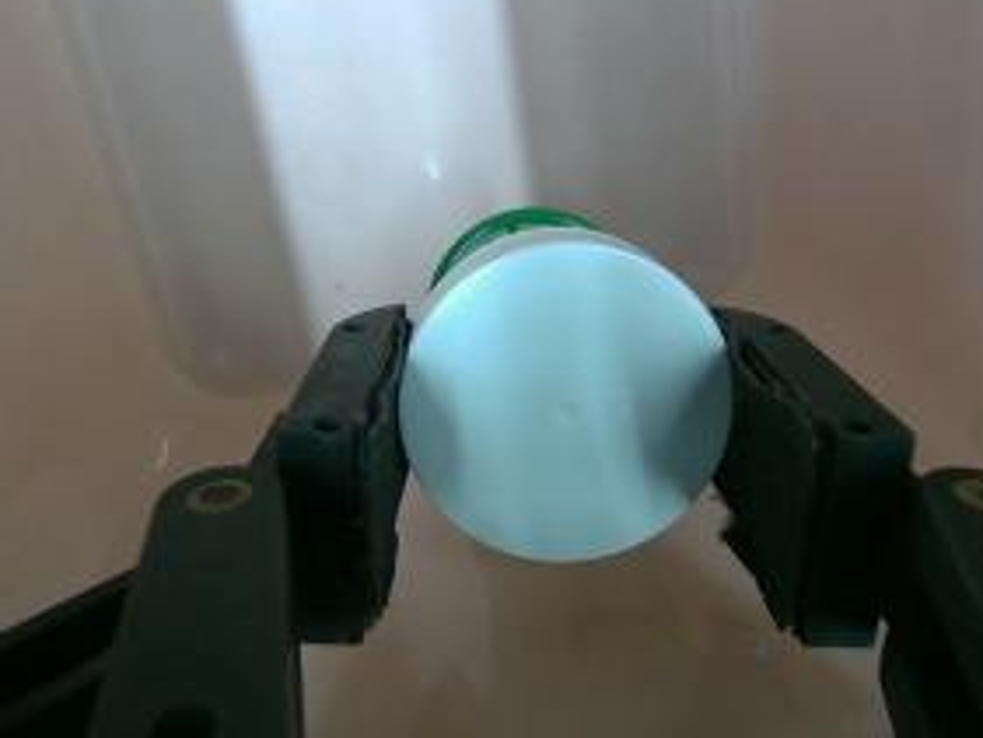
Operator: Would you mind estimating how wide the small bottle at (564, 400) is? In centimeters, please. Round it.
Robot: 3 cm
